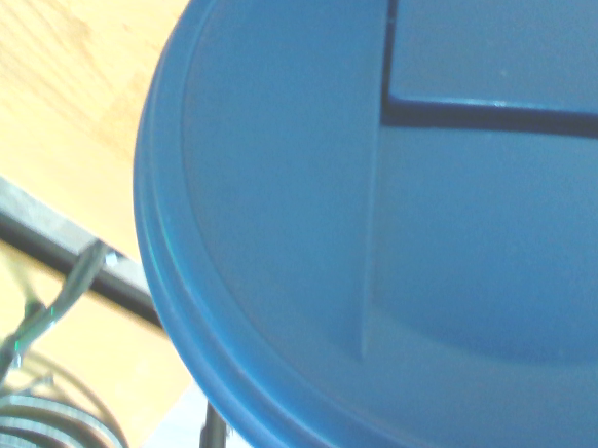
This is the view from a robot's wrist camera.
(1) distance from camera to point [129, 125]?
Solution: 35 centimeters
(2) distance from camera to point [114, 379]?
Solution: 56 centimeters
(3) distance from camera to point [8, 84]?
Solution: 34 centimeters
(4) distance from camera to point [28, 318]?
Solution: 54 centimeters
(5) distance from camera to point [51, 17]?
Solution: 32 centimeters
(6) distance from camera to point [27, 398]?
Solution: 54 centimeters
